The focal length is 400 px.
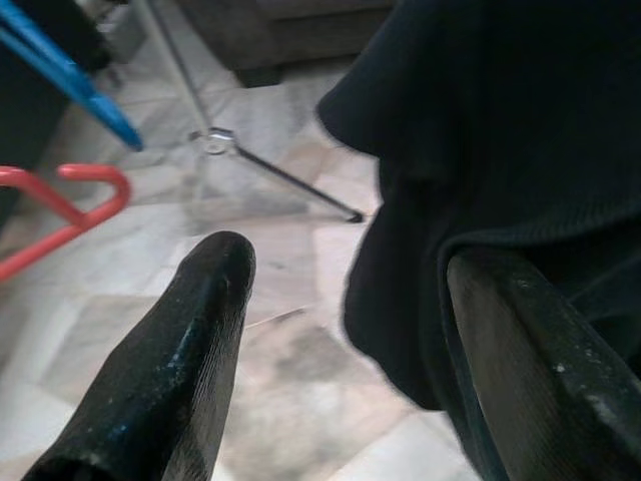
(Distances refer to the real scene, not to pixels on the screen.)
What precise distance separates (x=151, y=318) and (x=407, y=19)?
8.1cm

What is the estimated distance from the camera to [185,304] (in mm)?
67

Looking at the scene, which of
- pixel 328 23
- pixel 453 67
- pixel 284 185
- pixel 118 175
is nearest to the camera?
pixel 453 67

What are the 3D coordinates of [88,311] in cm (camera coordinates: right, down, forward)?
(-54.7, 16.3, 94.3)

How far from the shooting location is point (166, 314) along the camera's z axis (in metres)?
0.065

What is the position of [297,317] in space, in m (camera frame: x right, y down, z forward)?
(-0.046, 0.155, 0.829)

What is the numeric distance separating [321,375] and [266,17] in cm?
80.8

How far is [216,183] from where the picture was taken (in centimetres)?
103.5

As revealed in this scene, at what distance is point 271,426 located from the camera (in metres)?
0.739

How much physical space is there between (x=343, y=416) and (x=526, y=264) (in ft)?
2.337

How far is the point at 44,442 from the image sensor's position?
823 millimetres

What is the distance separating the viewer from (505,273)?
3.01 inches

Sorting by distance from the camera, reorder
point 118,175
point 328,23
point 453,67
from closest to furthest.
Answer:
point 453,67
point 118,175
point 328,23

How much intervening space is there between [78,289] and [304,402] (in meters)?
0.636

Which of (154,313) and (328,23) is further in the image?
(328,23)

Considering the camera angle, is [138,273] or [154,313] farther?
[138,273]

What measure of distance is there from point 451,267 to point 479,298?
0.048 feet

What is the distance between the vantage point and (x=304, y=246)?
899mm

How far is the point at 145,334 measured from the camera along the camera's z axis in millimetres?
62

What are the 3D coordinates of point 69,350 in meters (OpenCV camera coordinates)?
(-0.570, 0.246, 0.907)

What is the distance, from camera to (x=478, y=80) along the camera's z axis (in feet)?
0.295

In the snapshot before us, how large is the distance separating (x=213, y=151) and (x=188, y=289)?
0.671m

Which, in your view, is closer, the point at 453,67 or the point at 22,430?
the point at 453,67
